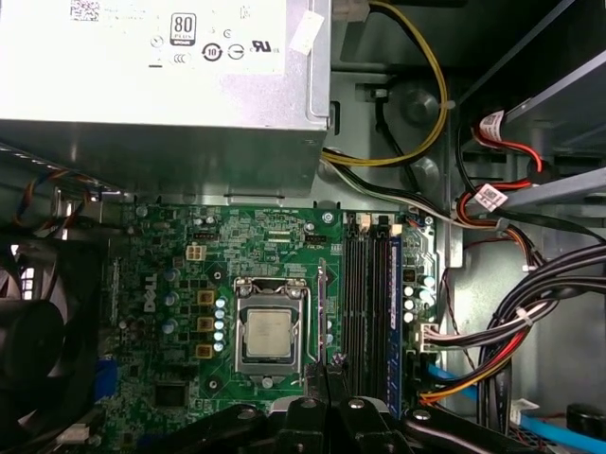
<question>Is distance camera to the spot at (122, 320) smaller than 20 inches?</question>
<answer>Yes</answer>
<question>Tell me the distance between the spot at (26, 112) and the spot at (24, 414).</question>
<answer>Looks like 5.1 inches.</answer>
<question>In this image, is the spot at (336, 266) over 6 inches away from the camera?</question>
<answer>Yes</answer>
